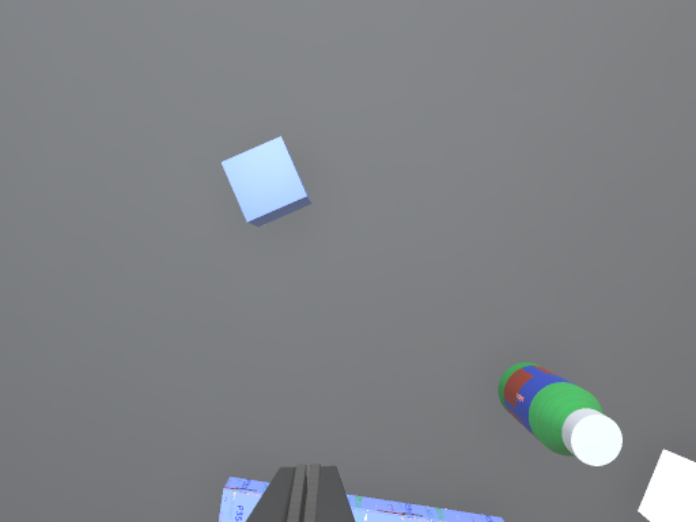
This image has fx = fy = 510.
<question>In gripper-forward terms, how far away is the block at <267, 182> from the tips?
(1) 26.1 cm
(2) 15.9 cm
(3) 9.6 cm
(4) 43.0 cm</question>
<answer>(1)</answer>
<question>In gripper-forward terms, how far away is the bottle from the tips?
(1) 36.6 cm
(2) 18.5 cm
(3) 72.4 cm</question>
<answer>(2)</answer>
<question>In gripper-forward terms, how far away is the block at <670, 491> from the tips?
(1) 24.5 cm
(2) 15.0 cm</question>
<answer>(1)</answer>
